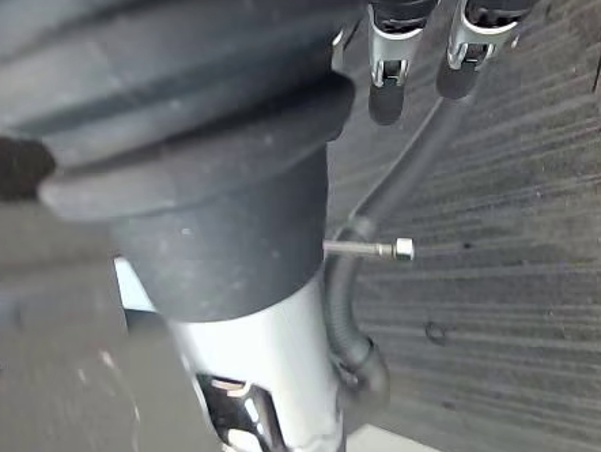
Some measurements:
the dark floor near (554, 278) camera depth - 22.5 inches
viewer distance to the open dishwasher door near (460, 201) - not in the image
